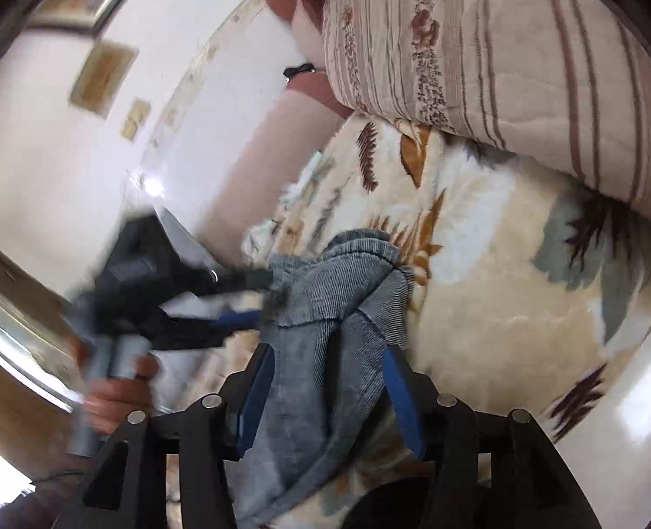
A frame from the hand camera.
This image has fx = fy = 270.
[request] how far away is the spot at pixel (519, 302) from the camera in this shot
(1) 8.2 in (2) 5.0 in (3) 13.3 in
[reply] 2
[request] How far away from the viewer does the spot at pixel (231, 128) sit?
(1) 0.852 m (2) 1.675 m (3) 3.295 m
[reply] 1
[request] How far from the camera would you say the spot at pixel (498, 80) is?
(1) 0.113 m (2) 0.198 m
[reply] 1
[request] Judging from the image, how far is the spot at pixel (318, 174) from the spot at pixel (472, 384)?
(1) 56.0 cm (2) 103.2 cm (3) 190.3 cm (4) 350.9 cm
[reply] 1
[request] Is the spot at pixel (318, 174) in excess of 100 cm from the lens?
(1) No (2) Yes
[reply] 1
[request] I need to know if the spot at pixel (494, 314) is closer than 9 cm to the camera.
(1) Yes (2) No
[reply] 2
